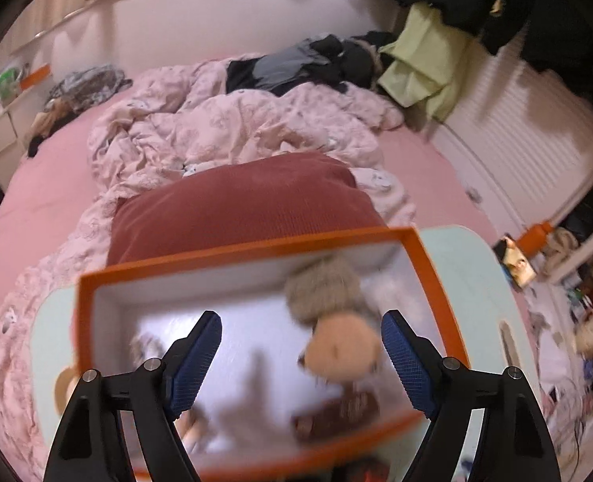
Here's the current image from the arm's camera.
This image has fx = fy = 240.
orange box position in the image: (432, 276)
